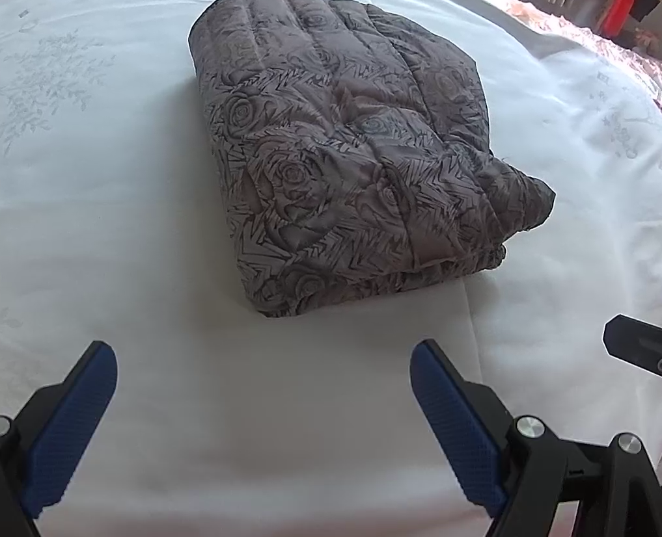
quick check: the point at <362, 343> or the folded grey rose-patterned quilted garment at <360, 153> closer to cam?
Looks like the folded grey rose-patterned quilted garment at <360, 153>.

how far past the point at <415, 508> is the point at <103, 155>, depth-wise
About 58 mm.

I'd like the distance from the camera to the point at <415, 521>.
It's 232 mm away.

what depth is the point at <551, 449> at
It's about 73 mm away.

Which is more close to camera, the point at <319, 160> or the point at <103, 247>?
The closer one is the point at <319, 160>.

